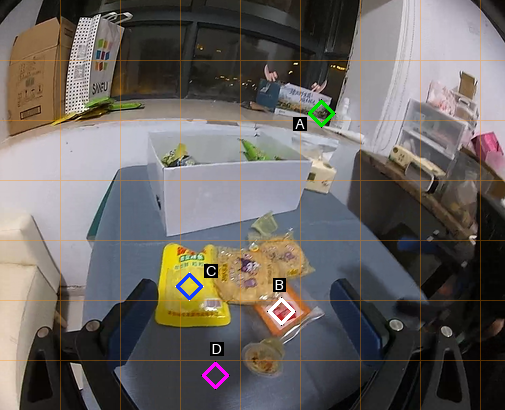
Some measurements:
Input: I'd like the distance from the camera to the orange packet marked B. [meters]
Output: 0.22
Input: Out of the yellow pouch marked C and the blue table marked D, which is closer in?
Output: blue table
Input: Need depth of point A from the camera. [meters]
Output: 0.95
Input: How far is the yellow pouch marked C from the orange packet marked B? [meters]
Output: 0.11
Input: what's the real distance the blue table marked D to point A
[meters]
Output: 1.09
